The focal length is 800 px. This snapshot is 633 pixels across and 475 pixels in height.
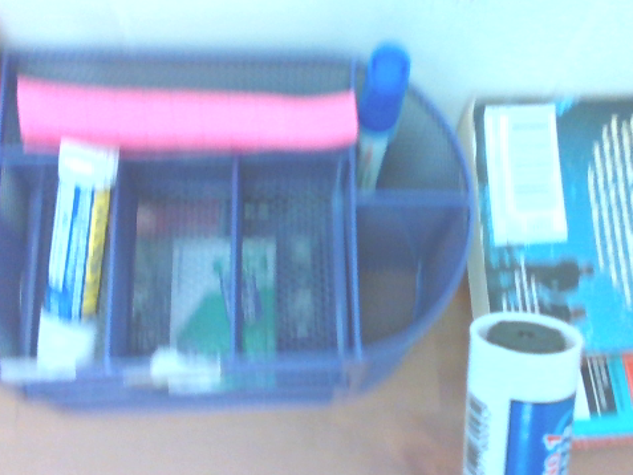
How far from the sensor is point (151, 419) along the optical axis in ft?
1.204

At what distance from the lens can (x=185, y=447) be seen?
0.365 metres

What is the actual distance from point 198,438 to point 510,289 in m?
0.155

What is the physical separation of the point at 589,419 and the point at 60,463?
23.7cm

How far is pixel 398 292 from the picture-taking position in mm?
393

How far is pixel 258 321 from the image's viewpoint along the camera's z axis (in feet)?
1.233

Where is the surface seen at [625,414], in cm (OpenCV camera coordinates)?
(14.0, 8.0, 37.0)

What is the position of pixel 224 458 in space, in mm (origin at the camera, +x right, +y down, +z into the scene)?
(-41, 99, 365)

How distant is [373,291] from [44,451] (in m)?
0.166

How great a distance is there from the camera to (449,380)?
379 millimetres

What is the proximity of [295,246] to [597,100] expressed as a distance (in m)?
0.162

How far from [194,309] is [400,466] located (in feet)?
0.389

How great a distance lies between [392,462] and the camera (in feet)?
1.209

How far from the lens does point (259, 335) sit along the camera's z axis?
0.374 m

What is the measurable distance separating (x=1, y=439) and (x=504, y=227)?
9.64 inches

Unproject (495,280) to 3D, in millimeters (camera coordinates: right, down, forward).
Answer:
(81, 19, 364)

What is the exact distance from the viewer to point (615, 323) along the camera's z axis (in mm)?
364

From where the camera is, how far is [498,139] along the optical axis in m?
0.382
